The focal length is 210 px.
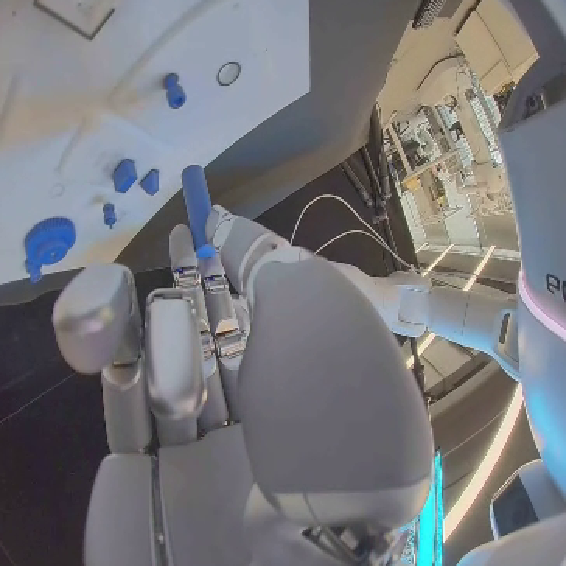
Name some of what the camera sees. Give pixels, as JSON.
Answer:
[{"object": "slim blue peg", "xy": [193, 207]}]

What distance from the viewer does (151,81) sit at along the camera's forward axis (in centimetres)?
10.9

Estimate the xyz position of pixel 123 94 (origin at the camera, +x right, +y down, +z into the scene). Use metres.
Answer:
(-0.110, -0.111, 0.102)

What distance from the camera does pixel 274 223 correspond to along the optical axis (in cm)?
70.2

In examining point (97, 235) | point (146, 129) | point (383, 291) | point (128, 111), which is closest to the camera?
point (128, 111)

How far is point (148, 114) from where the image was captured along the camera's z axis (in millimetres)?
132

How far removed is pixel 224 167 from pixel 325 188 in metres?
0.452

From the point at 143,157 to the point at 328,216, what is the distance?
0.611m

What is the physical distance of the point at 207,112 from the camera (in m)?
0.176

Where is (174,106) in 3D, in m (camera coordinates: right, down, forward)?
(-0.075, -0.103, 0.121)

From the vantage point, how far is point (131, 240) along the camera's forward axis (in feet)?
0.990

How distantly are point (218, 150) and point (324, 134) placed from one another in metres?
0.237

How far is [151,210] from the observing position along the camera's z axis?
10.79 inches

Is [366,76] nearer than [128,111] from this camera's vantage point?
No

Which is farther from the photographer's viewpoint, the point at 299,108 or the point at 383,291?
the point at 383,291

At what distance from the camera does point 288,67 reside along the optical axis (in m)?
0.179

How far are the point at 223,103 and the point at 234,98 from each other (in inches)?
0.46

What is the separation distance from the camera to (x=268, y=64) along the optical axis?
16.2cm
